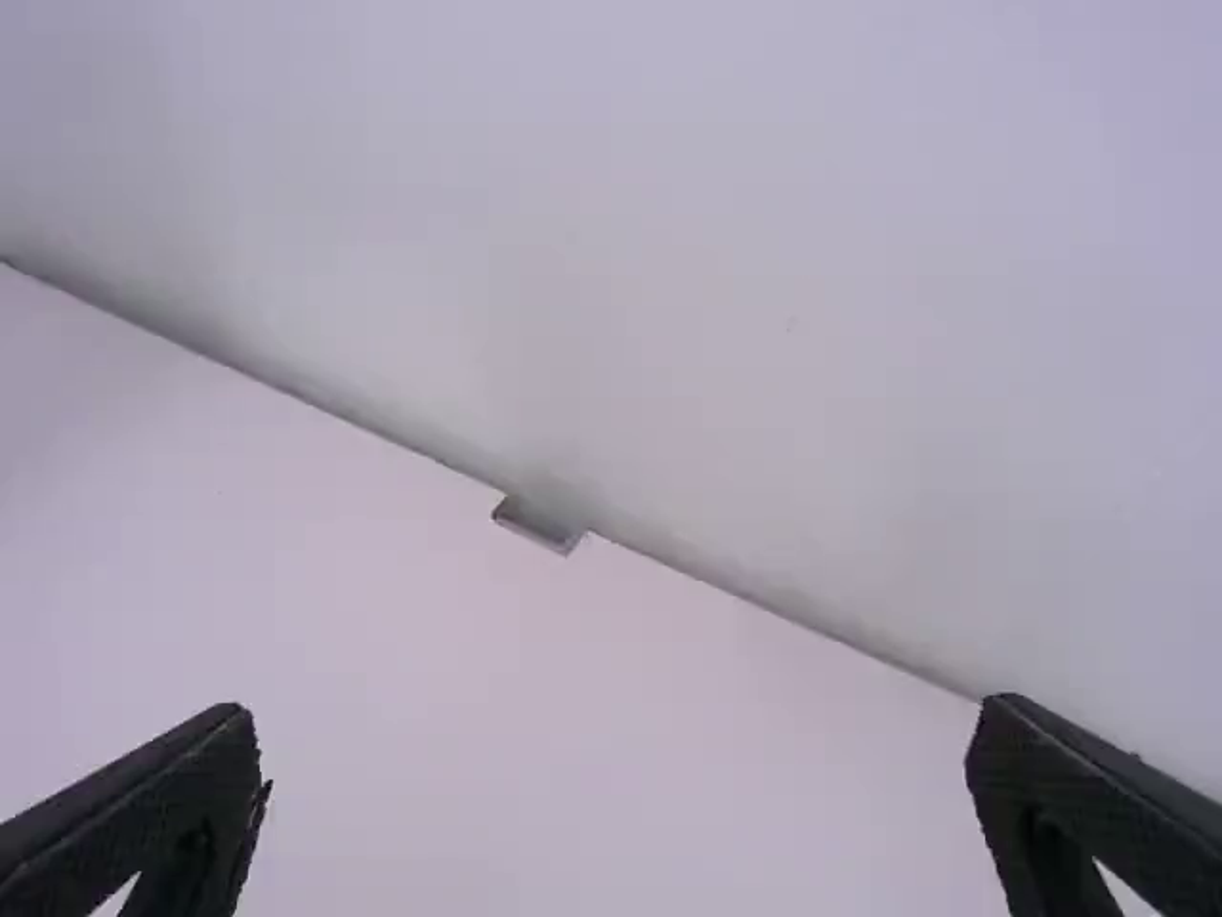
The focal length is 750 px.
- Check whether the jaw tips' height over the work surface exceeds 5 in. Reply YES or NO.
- YES.
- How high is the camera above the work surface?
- 15.6 in.
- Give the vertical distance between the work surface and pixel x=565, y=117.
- 10.5 in.
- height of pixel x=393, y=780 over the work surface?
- 0.0 in.
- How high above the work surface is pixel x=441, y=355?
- 3.0 in.
